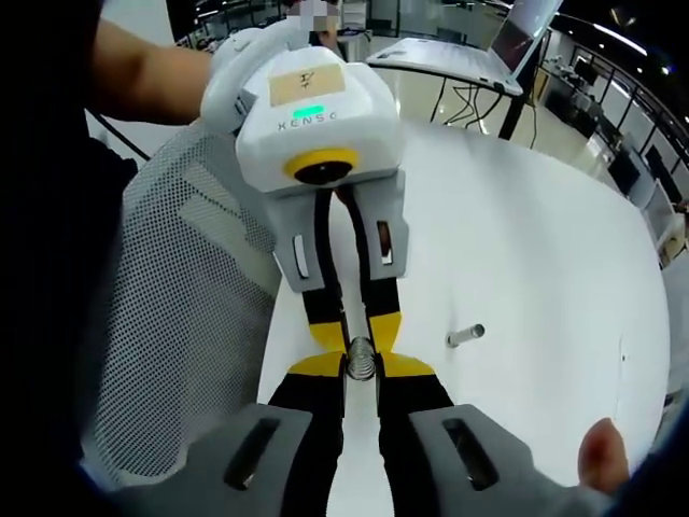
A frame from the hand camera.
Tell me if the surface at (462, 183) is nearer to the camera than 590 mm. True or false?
true
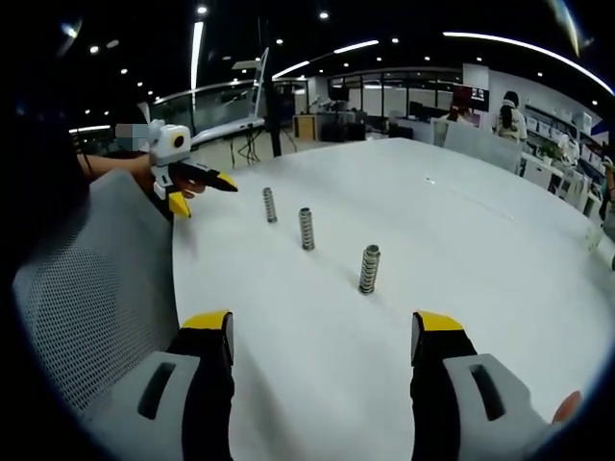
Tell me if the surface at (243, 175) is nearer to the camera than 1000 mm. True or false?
true
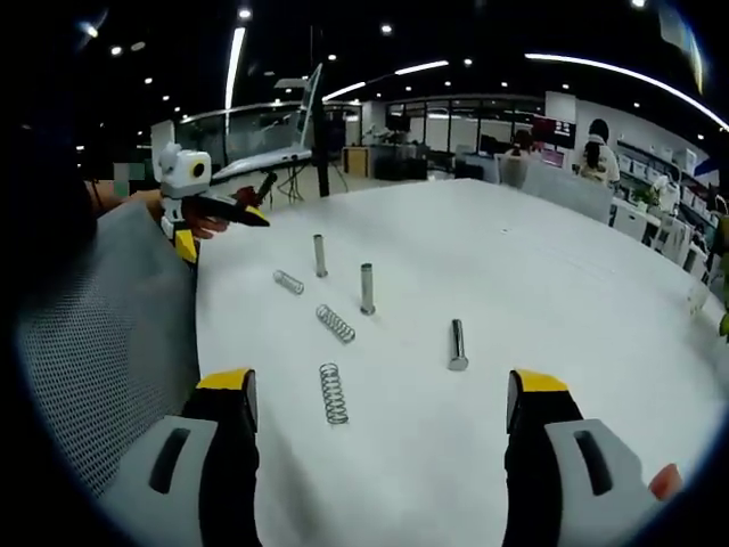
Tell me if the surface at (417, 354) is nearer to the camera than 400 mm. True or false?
true
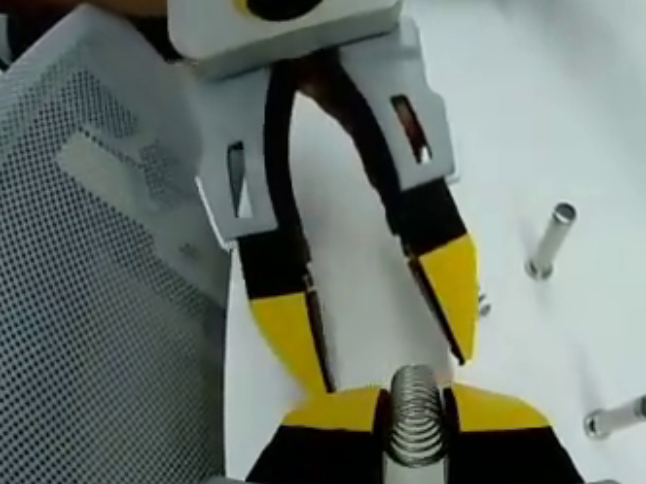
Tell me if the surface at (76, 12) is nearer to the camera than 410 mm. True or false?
true
